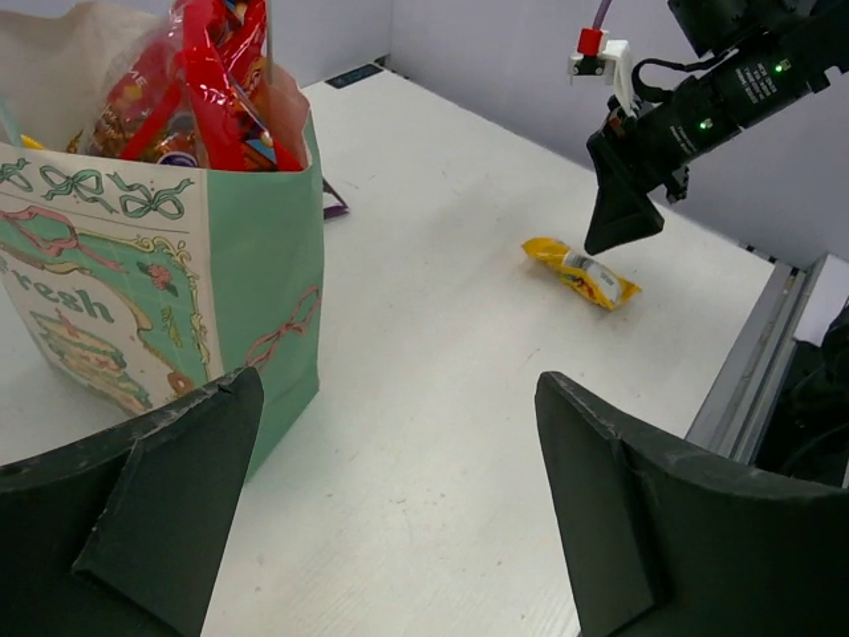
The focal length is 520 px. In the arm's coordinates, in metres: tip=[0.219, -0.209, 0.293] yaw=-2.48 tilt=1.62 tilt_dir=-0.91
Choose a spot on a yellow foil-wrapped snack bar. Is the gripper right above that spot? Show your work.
Yellow foil-wrapped snack bar: pixel (581, 272)
Where the gripper would land: (366, 619)
Gap right in the image ≈ 0.207 m
Gap up in the image ≈ 0.326 m
Image right, in the arm's axes = (cos(yaw), sin(yaw)) = (cos(-2.48), sin(-2.48)) = (-0.789, -0.614)
Image up, in the arm's axes = (-sin(yaw), cos(yaw)) = (0.614, -0.789)
Move = gap right × image right + gap up × image up = 0.207 × (-0.789, -0.614) + 0.326 × (0.614, -0.789) = (0.037, -0.384) m
New position = tip + move = (0.219, -0.209) + (0.037, -0.384) = (0.256, -0.593) m
Distance to move = √(0.037² + (-0.384)²) = 0.386 m
Lined up (within 0.02 m)? 0.386 ≥ 0.02, so no
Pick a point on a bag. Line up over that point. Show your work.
Bag: pixel (154, 279)
Where the gripper would land: (366, 619)
Gap right in the image ≈ -0.118 m
Gap up in the image ≈ 0.101 m
Image right, in the arm's axes = (cos(yaw), sin(yaw)) = (cos(-2.48), sin(-2.48)) = (-0.789, -0.614)
Image up, in the arm's axes = (-sin(yaw), cos(yaw)) = (0.614, -0.789)
Move = gap right × image right + gap up × image up = -0.118 × (-0.789, -0.614) + 0.101 × (0.614, -0.789) = (0.155, -0.007) m
New position = tip + move = (0.219, -0.209) + (0.155, -0.007) = (0.374, -0.216) m
Distance to move = √(0.155² + (-0.007)²) = 0.155 m
Lined up to begin with (within 0.02 m)? 0.155 ≥ 0.02, so no
